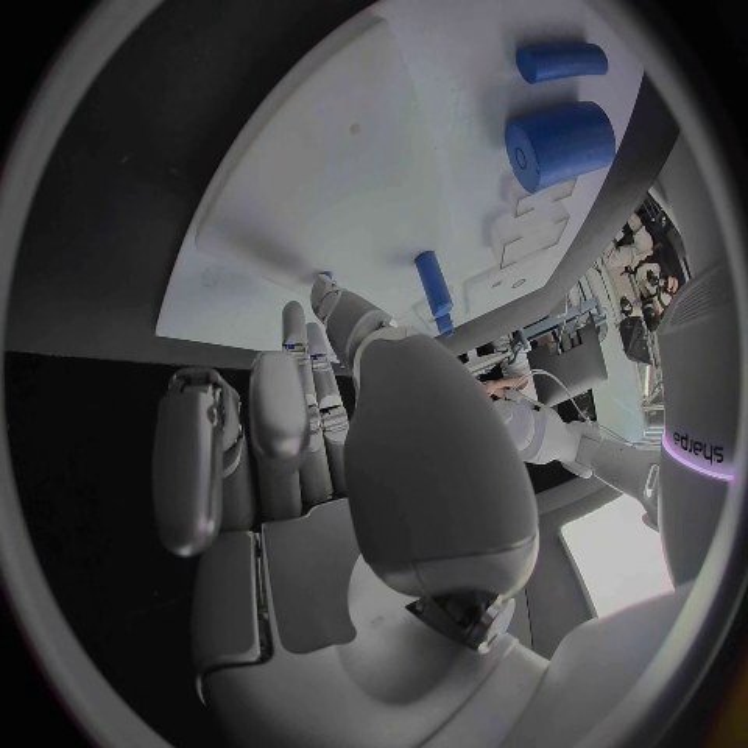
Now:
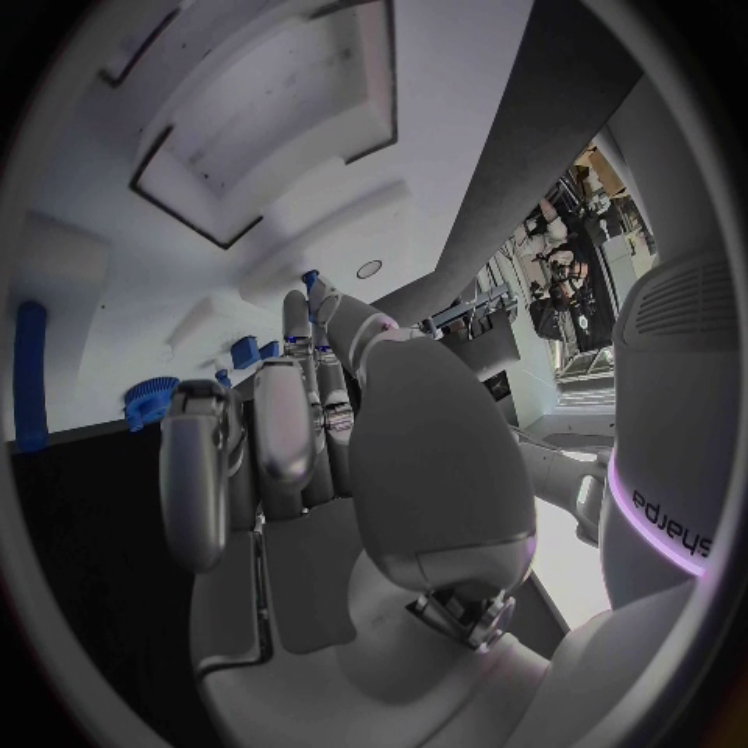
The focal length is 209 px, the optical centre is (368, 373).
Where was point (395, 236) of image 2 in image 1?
[534, 267]
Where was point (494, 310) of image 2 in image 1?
[584, 326]
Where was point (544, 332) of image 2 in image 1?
[633, 354]
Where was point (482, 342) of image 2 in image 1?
[571, 357]
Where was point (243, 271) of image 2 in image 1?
[473, 276]
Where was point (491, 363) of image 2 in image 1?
[579, 381]
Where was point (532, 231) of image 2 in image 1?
[619, 241]
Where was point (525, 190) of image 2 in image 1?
[601, 236]
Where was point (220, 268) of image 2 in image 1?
[468, 273]
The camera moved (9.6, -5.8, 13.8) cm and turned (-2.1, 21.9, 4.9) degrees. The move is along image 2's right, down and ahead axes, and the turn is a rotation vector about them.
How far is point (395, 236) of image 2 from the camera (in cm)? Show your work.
Same point in image 1: (534, 267)
Lens distortion: too large to triangulate
Estimated depth ≈ 13.6 cm
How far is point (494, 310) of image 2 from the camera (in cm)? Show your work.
Same point in image 1: (584, 326)
Lens distortion: too large to triangulate
Estimated depth ≈ 132.5 cm
